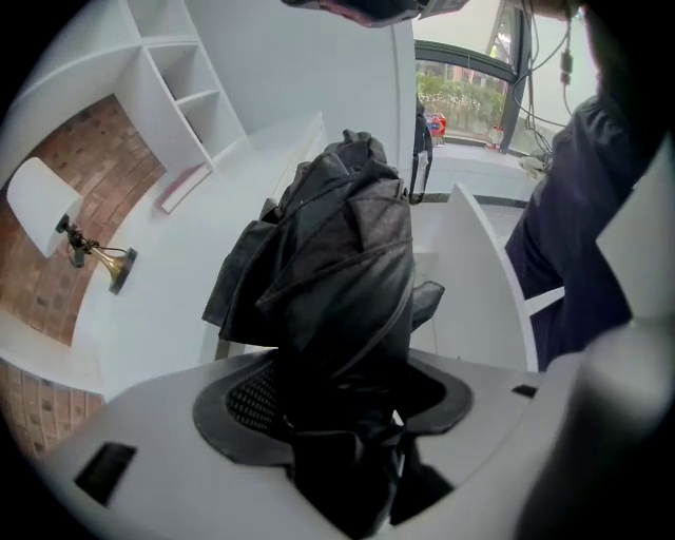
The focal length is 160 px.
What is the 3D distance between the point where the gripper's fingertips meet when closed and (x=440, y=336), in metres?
0.211

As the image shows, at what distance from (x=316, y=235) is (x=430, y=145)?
3.958 feet

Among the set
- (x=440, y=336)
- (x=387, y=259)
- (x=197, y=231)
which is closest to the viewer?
(x=387, y=259)

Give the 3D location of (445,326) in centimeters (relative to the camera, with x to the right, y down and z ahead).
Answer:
(17.1, 8.9, 21.1)

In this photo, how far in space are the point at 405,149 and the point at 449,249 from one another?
0.992 meters

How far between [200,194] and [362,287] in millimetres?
415

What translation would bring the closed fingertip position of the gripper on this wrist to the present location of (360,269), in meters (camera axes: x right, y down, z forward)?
(0.003, -0.053, -0.037)

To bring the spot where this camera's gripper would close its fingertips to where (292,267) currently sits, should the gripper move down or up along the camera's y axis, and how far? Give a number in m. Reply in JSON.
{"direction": "up", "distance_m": 0.054}

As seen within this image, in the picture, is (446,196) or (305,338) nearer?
(305,338)

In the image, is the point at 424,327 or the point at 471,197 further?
the point at 424,327

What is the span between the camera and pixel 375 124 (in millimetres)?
718

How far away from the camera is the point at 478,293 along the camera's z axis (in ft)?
0.451

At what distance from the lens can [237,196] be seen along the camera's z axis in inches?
8.69

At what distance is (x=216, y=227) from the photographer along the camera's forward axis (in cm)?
19.0

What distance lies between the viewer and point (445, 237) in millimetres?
209

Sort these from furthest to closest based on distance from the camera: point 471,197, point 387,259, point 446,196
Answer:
point 446,196 → point 471,197 → point 387,259

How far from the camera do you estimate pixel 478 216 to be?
0.129 m

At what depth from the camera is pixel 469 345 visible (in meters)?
0.145

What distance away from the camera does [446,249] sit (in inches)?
8.18

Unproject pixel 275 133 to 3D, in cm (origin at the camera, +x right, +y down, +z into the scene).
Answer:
(-20.2, -46.2, 42.3)

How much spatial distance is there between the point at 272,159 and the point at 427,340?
462 mm

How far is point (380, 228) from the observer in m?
0.075

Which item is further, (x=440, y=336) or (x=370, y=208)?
(x=440, y=336)

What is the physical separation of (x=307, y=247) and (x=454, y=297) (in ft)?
0.717

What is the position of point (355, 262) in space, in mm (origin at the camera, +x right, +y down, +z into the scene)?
(9, -3, 73)

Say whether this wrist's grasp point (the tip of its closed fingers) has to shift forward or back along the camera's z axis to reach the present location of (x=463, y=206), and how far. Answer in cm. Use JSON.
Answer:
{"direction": "forward", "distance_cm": 4.4}

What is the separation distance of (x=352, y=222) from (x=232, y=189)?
0.283 meters
